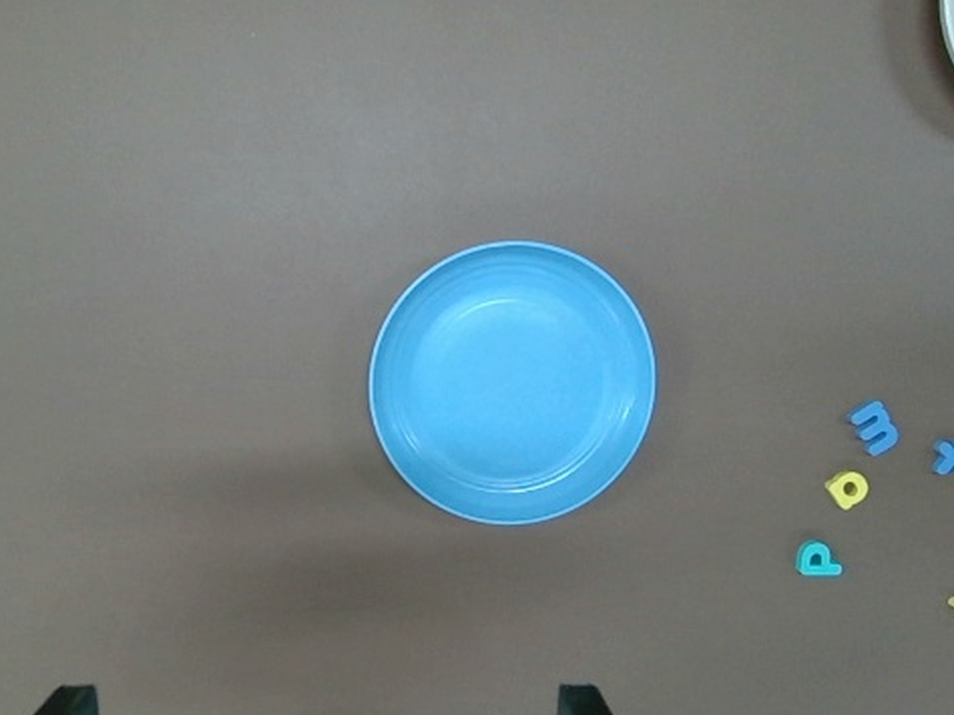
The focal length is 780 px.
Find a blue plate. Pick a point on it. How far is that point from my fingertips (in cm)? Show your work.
Where the fingertips would meet: pixel (330, 702), depth ≈ 16.4 cm
Blue plate: pixel (515, 358), depth ≈ 55.1 cm
Ahead = object depth - fingertip depth = 55.1 - 16.4 = 38.7 cm
Right of the fingertips ≈ 10.6 cm
Down from the fingertips ≈ -9.8 cm
Straight-line distance = √(ahead² + right² + down²) = √(38.7² + 10.6² + (-9.8)²) = 41.3 cm
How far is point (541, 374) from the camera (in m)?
0.552
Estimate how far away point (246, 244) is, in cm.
54.4
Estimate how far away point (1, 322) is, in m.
0.553
